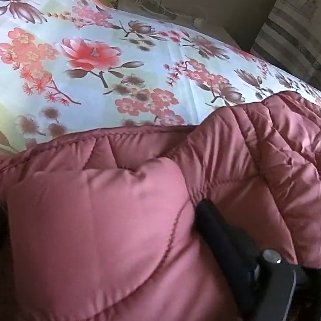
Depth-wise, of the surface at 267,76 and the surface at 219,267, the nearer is the surface at 219,267.
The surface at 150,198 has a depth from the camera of 106 mm.
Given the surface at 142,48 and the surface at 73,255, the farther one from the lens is the surface at 142,48.
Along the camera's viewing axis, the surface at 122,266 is 84 mm out.
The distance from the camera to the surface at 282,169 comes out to 141 mm.
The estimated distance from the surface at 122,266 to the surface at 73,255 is 18 mm.
